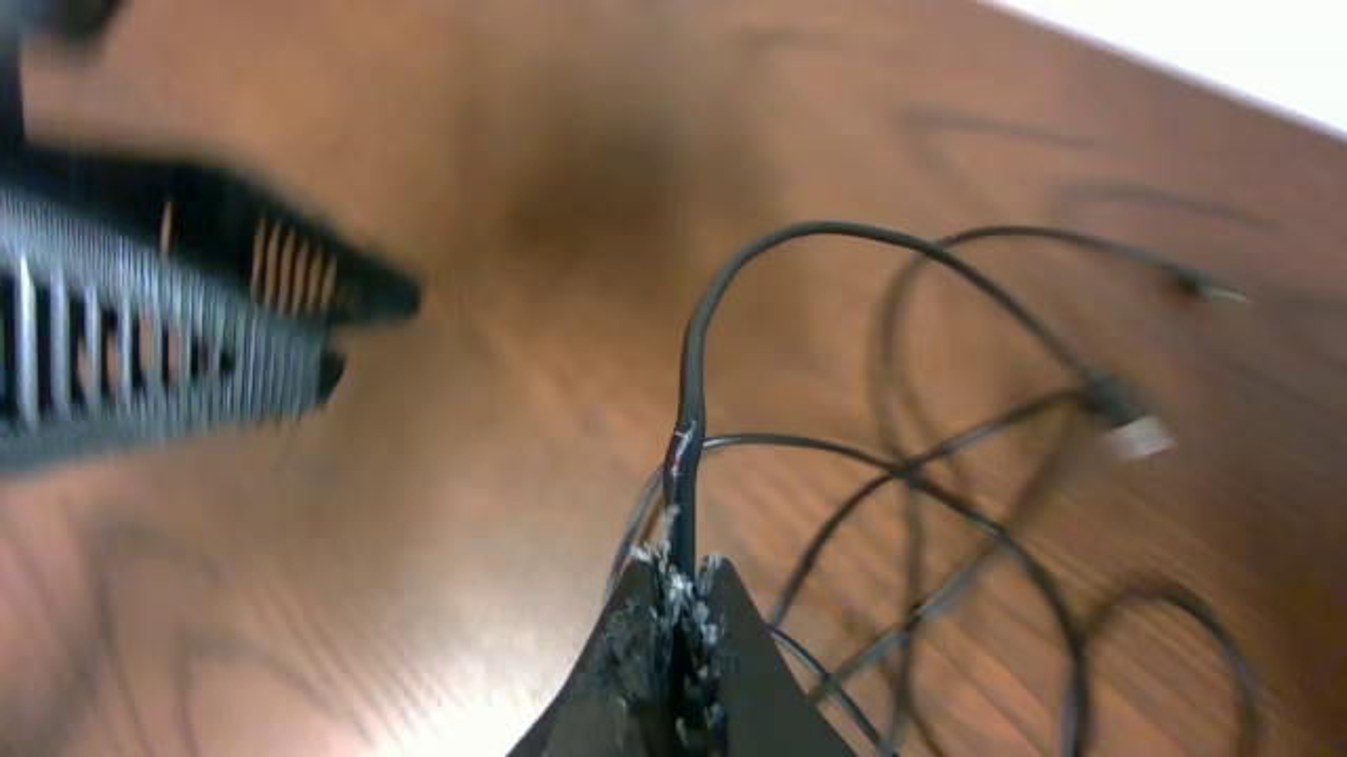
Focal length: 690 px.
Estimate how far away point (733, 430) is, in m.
0.341
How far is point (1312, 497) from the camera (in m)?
0.292
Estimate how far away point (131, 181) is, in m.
0.183
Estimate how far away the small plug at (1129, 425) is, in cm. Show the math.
True size ≈ 4.4 cm
Opposite edges: (1092, 372), (1150, 455)
Size in pixels = √((1150 - 1092)² + (455 - 372)²) = 101 px
Depth = focal length · true size / size in pixels = 690 · 4.4 / 101 = 30.1 cm
